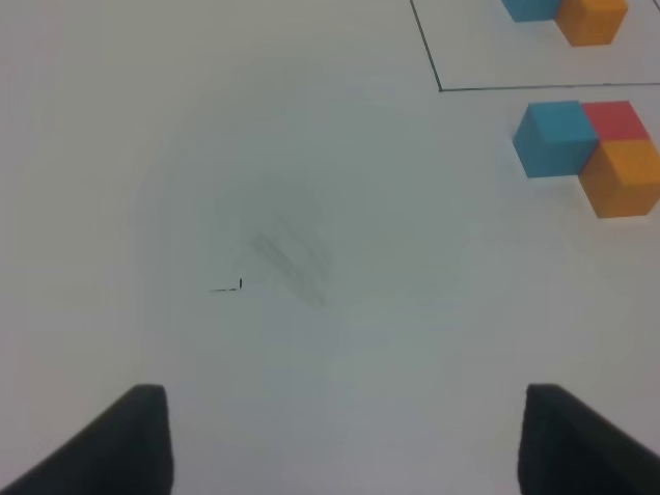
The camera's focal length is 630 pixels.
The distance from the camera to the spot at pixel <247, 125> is 47.1 cm.
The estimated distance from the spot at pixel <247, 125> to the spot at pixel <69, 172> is 12.9 cm.
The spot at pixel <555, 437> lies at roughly 10.4 cm from the camera.
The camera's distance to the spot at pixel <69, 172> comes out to 43.6 cm.
